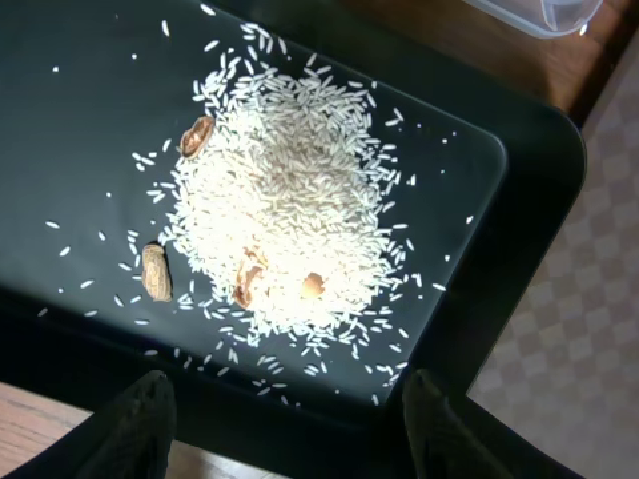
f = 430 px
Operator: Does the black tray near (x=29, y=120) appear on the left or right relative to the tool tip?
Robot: Left
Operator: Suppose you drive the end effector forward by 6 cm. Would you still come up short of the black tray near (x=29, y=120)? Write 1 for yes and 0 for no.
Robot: 1
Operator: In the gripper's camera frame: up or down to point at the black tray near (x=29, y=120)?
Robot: Up
